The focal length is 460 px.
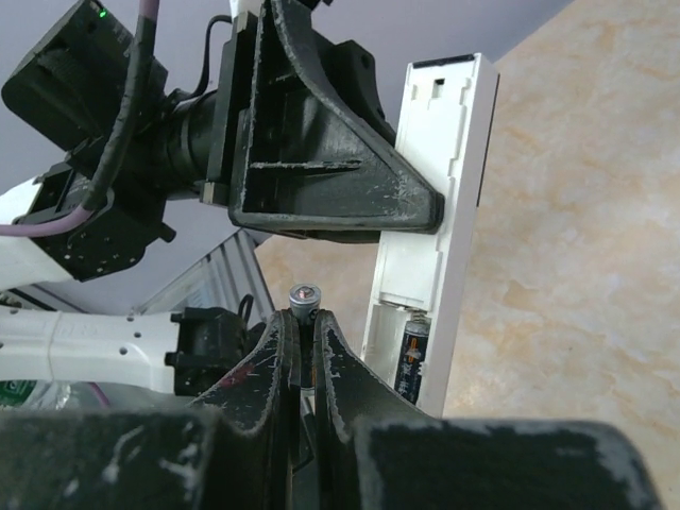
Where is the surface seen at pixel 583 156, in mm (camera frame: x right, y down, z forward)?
(261, -106, 503)

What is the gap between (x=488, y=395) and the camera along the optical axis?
41.6cm

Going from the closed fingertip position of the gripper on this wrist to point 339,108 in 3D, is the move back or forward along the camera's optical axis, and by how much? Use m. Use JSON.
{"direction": "forward", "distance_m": 0.027}

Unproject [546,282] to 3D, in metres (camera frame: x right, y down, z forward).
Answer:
(0.198, 0.026, 0.448)

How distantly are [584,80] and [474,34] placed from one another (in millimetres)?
202

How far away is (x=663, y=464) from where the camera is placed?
0.330 metres

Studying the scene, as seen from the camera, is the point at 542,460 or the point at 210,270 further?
the point at 210,270

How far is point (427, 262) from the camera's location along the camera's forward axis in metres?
0.164

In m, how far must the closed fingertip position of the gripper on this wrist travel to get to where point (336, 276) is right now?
0.443

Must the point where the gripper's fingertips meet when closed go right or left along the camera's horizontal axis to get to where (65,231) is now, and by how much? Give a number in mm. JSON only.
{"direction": "left", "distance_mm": 153}

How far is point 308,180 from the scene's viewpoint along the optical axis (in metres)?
0.185

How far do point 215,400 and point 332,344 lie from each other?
3.8 cm

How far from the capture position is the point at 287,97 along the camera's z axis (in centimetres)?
19.5

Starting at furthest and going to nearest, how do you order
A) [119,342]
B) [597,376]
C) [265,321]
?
[265,321] → [119,342] → [597,376]

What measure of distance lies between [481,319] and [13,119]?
58.8cm

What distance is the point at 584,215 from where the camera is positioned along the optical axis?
0.466 meters

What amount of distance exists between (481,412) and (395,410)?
373mm

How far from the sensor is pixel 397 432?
33 mm

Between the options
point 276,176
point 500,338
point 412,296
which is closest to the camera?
point 412,296

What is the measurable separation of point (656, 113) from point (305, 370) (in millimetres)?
531

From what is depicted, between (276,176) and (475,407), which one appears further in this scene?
(475,407)

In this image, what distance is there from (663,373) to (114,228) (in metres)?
0.410

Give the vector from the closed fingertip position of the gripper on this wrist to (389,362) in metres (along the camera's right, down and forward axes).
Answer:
(0.029, 0.019, 0.023)

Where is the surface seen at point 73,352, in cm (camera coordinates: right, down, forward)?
(-23.4, 8.5, 39.1)

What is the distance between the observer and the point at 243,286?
26.36 inches

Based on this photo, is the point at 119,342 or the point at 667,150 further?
the point at 667,150

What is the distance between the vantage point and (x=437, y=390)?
0.166 meters
